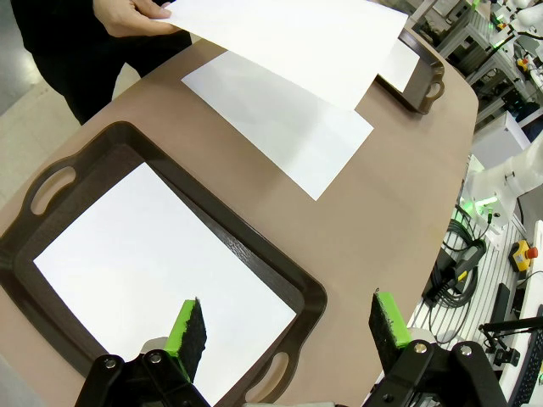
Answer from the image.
Q1. Tell me the distance from the camera to the emergency stop at pixel (520,253).
A1. 77.7 cm

Q2. At what distance from the camera does the spot at pixel (254,287) appear?
A2. 39.7 cm

Q3. At what distance from the camera does the spot at pixel (456,348) appear?
A3. 8.1 cm

Q4. Quick sanity check: the spot at pixel (364,135) more than 40 cm out from the camera? (Y/N)
A4. Y

Q5. What is the distance between the camera and the spot at pixel (208,170)?
A5. 43.2 cm

Q6. Depth of the spot at pixel (148,212) from the viewer?
A6. 38.4 cm

